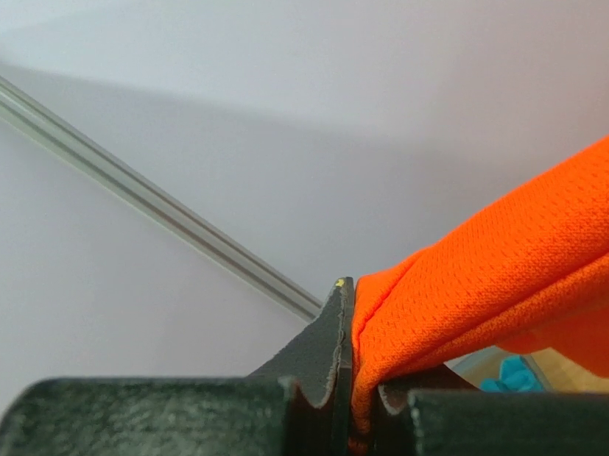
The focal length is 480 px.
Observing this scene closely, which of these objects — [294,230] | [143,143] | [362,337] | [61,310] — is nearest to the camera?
[362,337]

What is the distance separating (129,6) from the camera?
1.958ft

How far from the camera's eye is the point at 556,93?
59.6cm

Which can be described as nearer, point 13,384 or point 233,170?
point 233,170

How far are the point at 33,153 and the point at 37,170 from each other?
2.4 centimetres

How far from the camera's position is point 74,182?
27.50 inches

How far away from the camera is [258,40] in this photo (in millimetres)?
602

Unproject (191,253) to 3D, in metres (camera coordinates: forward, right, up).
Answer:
(0.744, -0.168, -0.038)

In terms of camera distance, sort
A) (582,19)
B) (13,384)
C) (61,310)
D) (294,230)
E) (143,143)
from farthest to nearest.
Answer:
(13,384)
(61,310)
(294,230)
(143,143)
(582,19)

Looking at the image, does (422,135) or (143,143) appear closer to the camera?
(422,135)

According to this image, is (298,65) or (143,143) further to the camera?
(143,143)

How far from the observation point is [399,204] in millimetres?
703

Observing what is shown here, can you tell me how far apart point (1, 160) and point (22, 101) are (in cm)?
9.2

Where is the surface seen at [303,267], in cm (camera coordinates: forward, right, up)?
(77.8, 0.0, -6.4)

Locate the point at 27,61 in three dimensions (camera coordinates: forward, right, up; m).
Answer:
(0.642, -0.345, 0.210)

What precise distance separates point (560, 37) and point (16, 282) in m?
0.845

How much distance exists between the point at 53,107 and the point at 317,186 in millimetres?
363

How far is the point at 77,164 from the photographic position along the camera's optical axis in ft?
2.233

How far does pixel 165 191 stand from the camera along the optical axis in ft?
2.378

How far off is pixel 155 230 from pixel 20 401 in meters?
0.720

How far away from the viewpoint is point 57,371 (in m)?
0.854

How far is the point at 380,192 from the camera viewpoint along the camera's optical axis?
69.5 centimetres

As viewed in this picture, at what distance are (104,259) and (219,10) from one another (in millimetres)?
400
